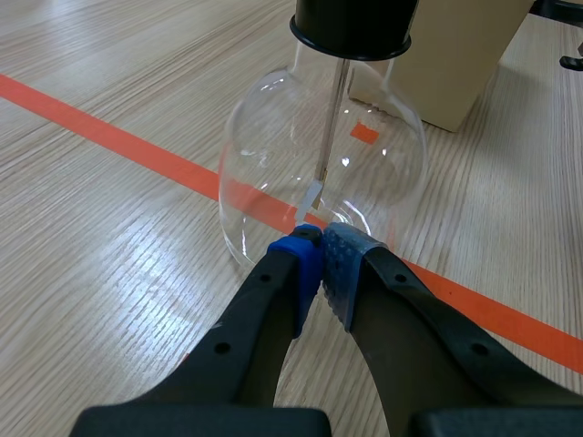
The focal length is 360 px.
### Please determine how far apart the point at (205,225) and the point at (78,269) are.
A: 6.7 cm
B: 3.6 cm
A

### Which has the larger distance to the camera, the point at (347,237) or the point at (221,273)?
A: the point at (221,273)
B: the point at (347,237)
A

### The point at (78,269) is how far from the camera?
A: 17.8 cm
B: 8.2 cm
A

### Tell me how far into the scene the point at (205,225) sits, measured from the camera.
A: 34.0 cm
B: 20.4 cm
B

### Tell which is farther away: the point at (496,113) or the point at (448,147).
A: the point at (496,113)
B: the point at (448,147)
A

